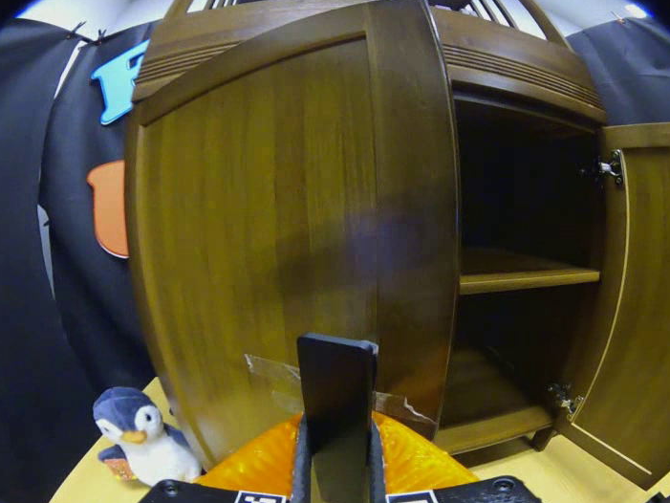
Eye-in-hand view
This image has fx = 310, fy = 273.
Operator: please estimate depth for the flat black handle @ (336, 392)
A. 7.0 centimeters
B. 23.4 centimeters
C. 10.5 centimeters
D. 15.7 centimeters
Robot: C
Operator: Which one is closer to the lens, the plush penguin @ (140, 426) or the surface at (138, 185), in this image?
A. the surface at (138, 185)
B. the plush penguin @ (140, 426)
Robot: A
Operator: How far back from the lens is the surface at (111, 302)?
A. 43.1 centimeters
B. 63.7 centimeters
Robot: B
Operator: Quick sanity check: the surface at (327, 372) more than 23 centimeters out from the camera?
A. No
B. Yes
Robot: A
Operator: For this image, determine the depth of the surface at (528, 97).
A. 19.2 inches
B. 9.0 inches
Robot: B
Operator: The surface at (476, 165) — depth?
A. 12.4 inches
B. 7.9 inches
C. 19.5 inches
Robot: C
